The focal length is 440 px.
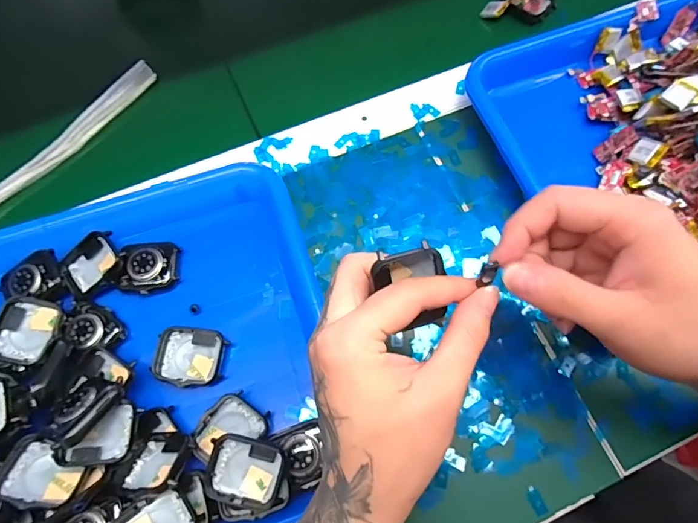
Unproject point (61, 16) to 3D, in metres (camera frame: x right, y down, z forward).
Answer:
(-1.369, -1.169, 2.265)

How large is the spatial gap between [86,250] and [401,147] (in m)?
0.25

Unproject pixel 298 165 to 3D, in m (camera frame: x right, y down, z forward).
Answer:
(-0.040, -0.078, 0.367)

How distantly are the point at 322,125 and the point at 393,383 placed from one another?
0.26 metres

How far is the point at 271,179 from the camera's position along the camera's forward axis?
0.33m

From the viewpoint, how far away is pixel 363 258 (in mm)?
230

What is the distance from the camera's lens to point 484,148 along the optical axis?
362 millimetres

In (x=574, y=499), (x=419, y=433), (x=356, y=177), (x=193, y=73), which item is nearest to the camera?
(x=419, y=433)

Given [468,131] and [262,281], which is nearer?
[262,281]

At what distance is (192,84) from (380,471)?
41.58 inches

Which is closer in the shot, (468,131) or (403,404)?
(403,404)

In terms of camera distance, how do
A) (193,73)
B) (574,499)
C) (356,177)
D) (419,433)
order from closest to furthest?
(419,433) → (574,499) → (356,177) → (193,73)

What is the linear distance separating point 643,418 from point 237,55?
41.92 inches

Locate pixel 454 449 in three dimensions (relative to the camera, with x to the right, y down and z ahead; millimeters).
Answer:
(69, 123, 279)

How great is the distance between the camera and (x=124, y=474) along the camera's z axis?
10.50 inches

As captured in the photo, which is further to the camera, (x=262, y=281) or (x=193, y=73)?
(x=193, y=73)

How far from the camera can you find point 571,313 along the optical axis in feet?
0.65

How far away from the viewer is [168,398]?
0.969ft

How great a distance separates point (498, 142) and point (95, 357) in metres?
0.32

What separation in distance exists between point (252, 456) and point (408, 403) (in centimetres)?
12.3

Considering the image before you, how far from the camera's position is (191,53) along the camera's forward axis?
3.383 feet

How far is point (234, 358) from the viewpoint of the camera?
305 mm

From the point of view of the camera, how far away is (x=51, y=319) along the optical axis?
31.1cm
